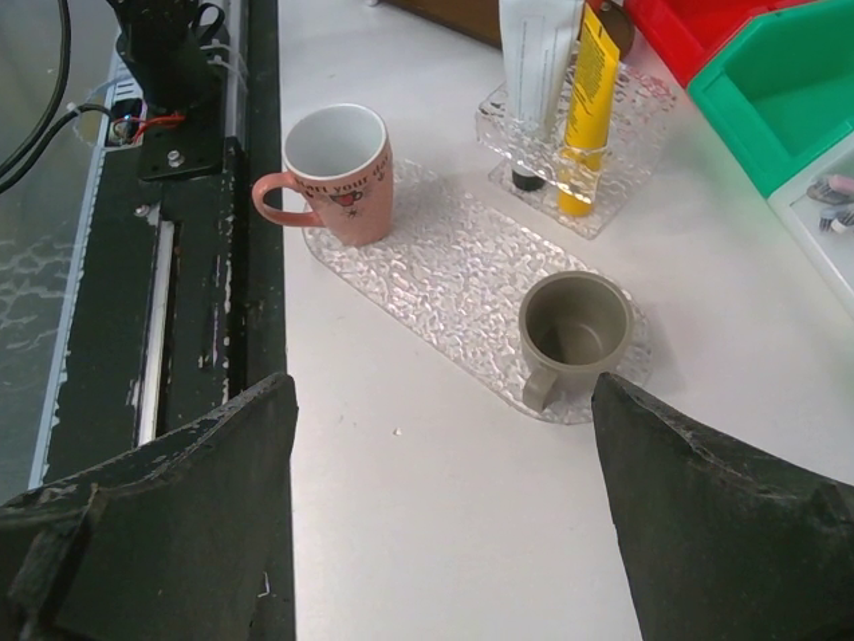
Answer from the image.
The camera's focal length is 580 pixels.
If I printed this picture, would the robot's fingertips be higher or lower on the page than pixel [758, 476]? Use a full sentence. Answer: The robot's fingertips are higher in the picture.
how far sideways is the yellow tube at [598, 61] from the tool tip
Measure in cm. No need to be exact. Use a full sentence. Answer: The side offset from the fingertips to the yellow tube at [598, 61] works out to 9 cm right.
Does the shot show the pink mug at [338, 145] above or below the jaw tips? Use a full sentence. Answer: The pink mug at [338, 145] appears above the jaw tips in the shot.
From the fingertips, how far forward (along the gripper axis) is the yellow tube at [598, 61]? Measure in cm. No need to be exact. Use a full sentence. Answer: To be level with the yellow tube at [598, 61], the gripper must still advance 24 cm.
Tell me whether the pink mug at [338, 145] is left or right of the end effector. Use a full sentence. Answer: To line up with the pink mug at [338, 145], the gripper must shift left.
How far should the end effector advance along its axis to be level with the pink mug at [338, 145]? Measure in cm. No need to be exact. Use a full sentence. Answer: Measured along the approach axis, the fingertips are short of the pink mug at [338, 145] by 26 cm.
